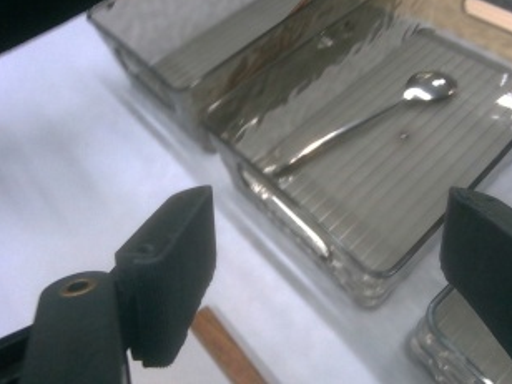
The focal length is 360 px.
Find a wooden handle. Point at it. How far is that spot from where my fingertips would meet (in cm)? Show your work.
Where the fingertips would meet: pixel (323, 205), depth ≈ 11.2 cm
Wooden handle: pixel (228, 354), depth ≈ 21.8 cm
Forward = object depth - fingertip depth = 21.8 - 11.2 = 10.6 cm
Right of the fingertips ≈ -4.9 cm
Down from the fingertips ≈ 9.7 cm
Distance = √(forward² + right² + down²) = √(10.6² + (-4.9)² + 9.7²) = 15.2 cm
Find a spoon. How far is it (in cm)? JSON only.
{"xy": [431, 85], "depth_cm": 32.1}
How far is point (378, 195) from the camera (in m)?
0.27
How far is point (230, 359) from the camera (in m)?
0.22
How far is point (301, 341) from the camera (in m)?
0.23
